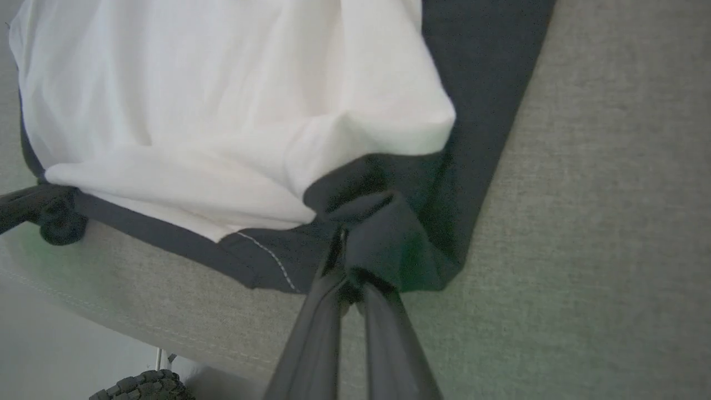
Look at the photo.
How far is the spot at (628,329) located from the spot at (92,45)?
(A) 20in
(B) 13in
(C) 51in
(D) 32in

(B)

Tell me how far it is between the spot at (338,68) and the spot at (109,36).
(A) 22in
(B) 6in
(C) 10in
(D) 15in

(B)

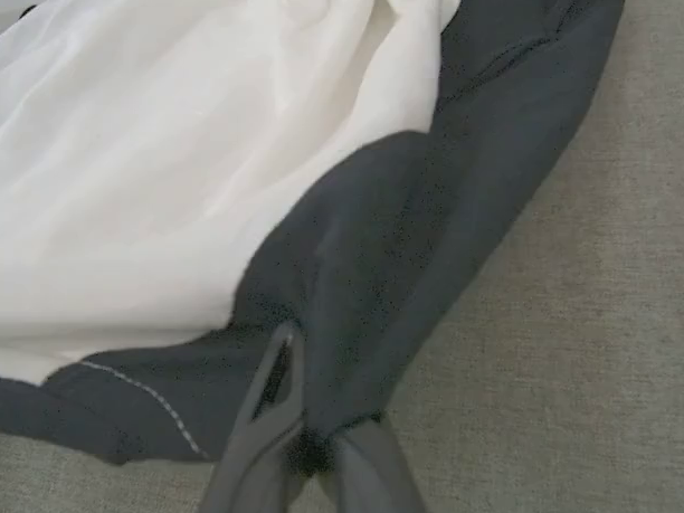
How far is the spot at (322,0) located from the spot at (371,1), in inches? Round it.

1in

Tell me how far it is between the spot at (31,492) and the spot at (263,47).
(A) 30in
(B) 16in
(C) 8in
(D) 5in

(C)

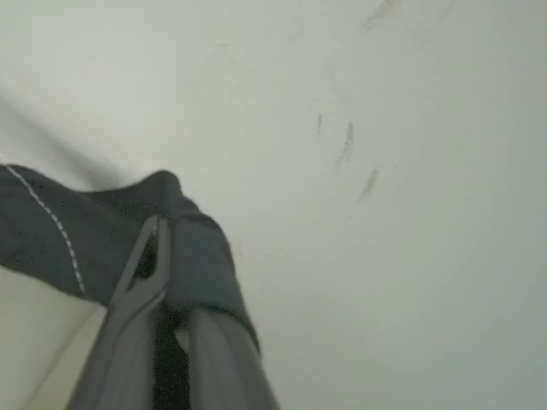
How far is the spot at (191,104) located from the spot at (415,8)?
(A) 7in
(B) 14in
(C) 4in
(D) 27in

(C)

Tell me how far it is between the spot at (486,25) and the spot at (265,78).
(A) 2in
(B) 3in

(B)

